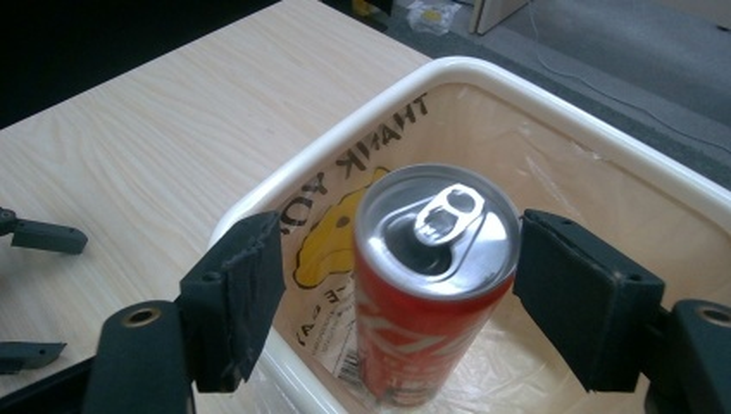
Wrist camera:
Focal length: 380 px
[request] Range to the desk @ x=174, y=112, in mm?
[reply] 373 millimetres
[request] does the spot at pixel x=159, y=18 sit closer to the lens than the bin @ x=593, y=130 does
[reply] No
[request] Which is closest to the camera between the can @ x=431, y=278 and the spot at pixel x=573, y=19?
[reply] The can @ x=431, y=278
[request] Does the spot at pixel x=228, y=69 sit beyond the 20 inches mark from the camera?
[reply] No
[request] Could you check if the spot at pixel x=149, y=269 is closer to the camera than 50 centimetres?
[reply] Yes
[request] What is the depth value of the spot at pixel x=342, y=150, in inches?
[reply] 6.2 inches
